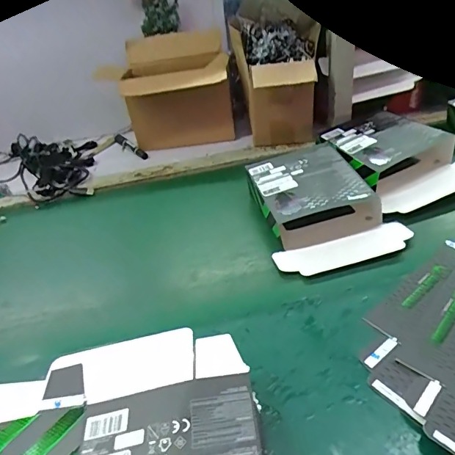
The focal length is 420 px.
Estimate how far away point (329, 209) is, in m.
0.640
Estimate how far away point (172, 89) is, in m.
0.865
